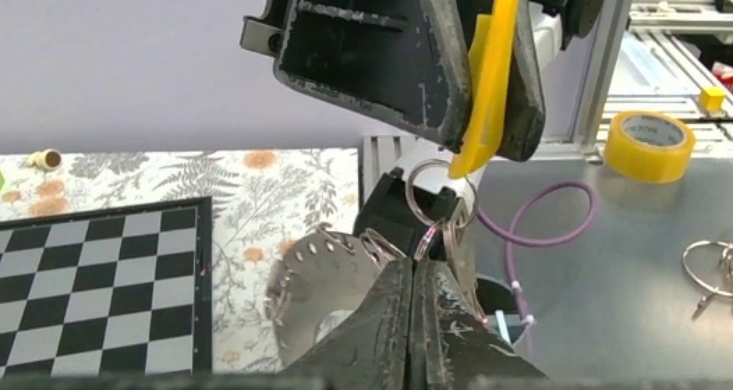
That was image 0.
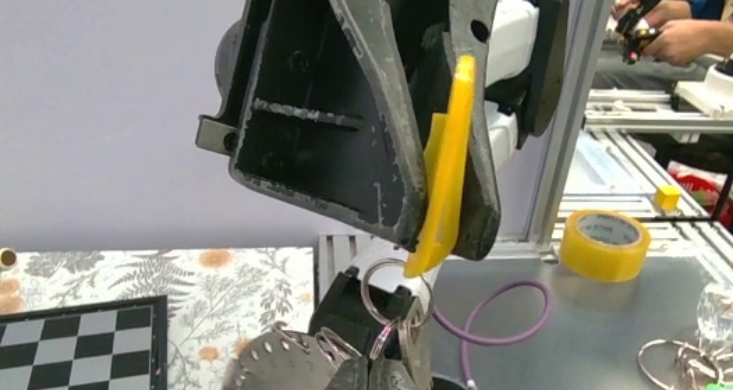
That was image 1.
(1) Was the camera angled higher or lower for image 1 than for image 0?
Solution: Higher
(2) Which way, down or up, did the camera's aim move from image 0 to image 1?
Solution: Up
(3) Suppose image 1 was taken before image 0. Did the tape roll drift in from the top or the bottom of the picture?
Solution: The bottom
